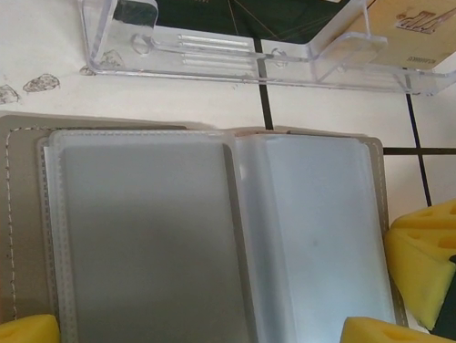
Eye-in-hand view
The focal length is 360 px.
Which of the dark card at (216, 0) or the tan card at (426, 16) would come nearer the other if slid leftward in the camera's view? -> The tan card
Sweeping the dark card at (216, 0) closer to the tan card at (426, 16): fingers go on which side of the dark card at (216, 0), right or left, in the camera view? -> Left
